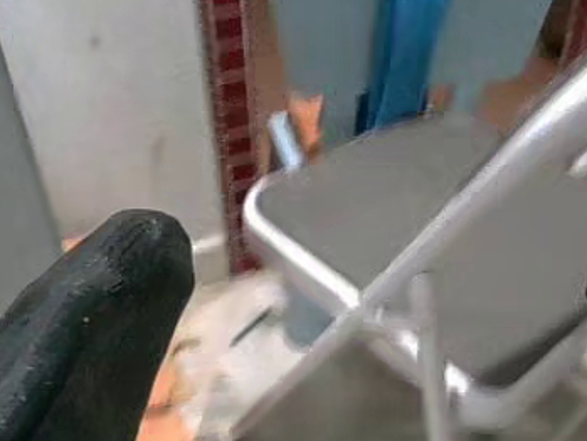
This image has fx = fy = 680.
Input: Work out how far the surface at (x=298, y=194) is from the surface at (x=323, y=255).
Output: around 11.7 centimeters
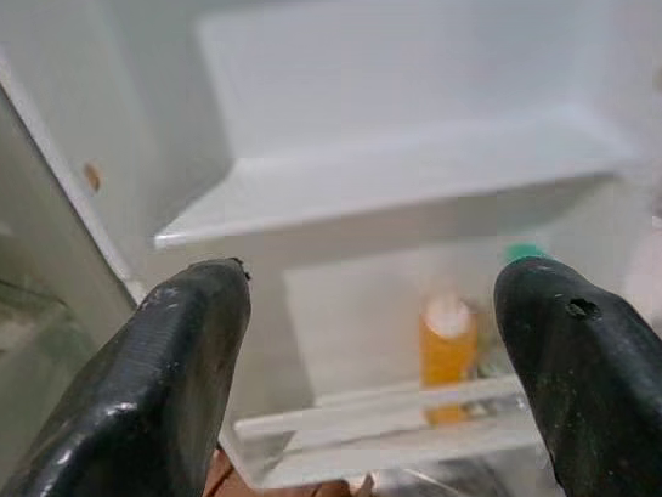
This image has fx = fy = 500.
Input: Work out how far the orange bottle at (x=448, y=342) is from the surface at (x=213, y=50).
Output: around 30.8 centimeters
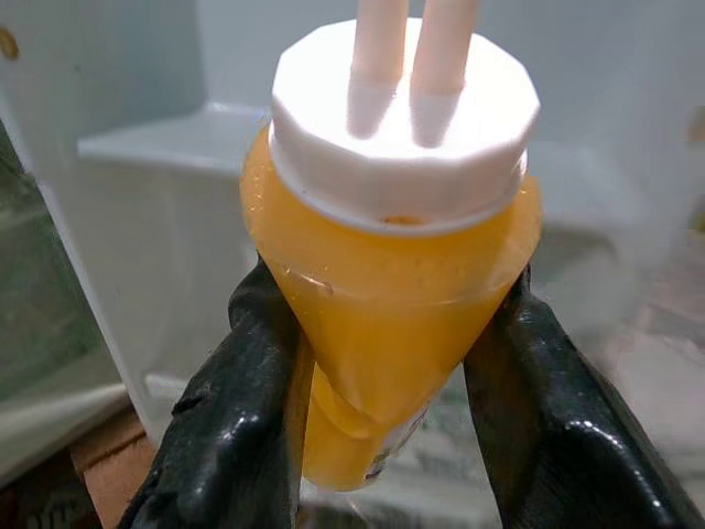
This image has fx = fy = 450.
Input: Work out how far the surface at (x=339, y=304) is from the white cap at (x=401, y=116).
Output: around 2.6 centimeters
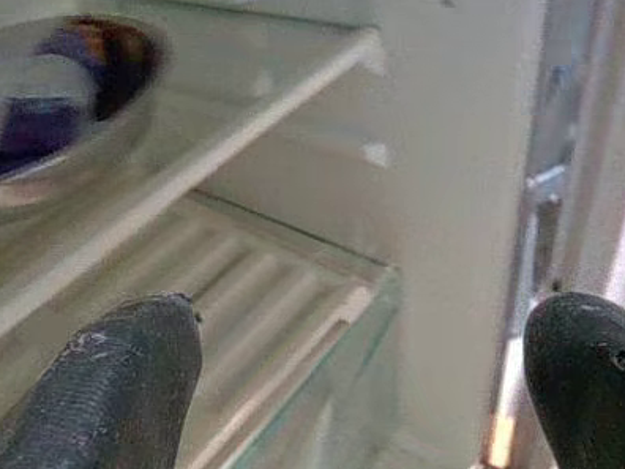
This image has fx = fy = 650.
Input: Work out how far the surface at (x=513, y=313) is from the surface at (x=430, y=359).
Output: around 10.0 centimeters
